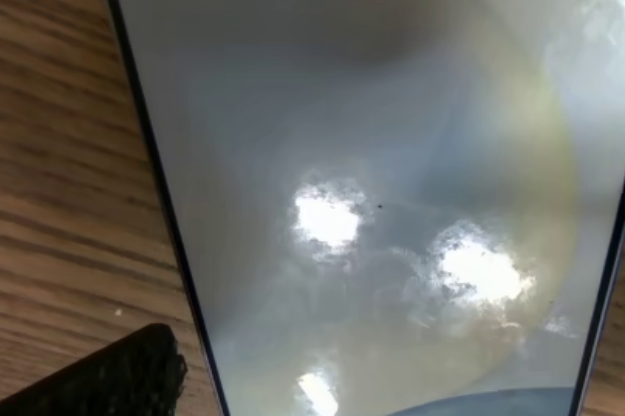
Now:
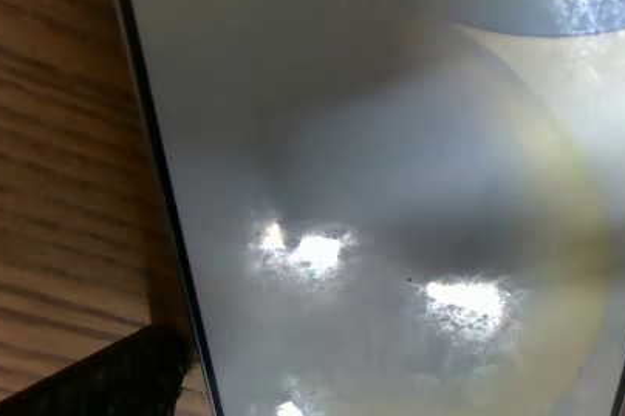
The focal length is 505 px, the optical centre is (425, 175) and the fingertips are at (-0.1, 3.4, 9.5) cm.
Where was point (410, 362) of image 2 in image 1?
[391, 297]
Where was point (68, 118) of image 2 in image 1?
[50, 44]
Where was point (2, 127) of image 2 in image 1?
out of view
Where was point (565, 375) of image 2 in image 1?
[538, 309]
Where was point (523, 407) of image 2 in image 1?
[500, 342]
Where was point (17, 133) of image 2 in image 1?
[3, 60]
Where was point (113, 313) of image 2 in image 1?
[103, 241]
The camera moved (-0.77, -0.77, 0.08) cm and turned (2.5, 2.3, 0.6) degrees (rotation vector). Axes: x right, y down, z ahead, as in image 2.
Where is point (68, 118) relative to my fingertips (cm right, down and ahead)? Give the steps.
Same point in image 1: (50, 44)
Lens distortion: small
Corrected for the turn = (50, 44) rotated by (-2.5, -2.3, -0.6) degrees = (20, 68)
Shift in y = 68 - 118 = -50 px
Pixels from centre = 68 - 175 = -107 px
Depth = (focal length · move down - pixels from centre · move ahead) / shift = (505 · (-0.77) - (-107) · 0.08) / (-50) = (-388.85 - (-8.56)) / (-50) = -380.29 / (-50) = 7.6 cm
Right of the camera = (x - centre x) · depth / focal length = (68 - 425) · 7.6 / 505 = -5.4 cm
Down from the camera = (y - centre y) · depth / focal length = (118 - 175) · 7.6 / 505 = -0.9 cm
Offset = (right, down, depth) - fingertips = (-5.4, -0.9, 7.6) - (-0.1, 3.4, 9.5) = (-5.3, -4.3, -1.9) cm
Would closing now pinch that exact spot? no
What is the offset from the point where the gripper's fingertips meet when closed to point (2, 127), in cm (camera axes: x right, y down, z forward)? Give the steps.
Same point in image 1: out of view, so can't triangulate
Depth by eye ≈ 7.6 cm
Right of the camera = (x - centre x) · depth / focal length = (2 - 425) · 7.6 / 505 = -6.4 cm
Down from the camera = (y - centre y) · depth / focal length = (127 - 175) · 7.6 / 505 = -0.7 cm
Offset = (right, down, depth) - fingertips = (-6.4, -0.7, 7.6) - (-0.1, 3.4, 9.5) = (-6.3, -4.1, -1.9) cm
Would closing now pinch that exact spot? no
